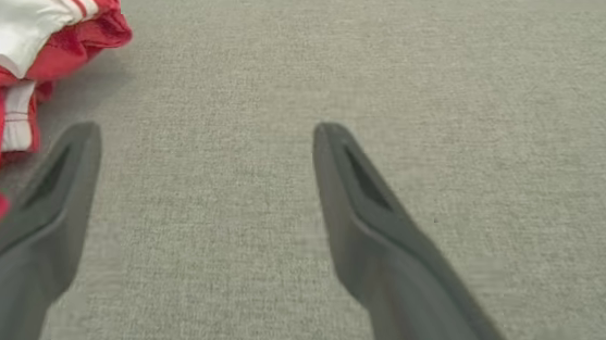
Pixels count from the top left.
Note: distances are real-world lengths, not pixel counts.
Tell me how far it is between pixel (477, 51) and pixel (507, 237).
5.4 inches
How far into the scene is pixel (477, 51), counting from the camera?
12.8 inches
Could you estimate how far pixel (507, 237) is from the camera?
8.9 inches
is pixel (543, 253) further away than 4.7 inches from cam
Yes
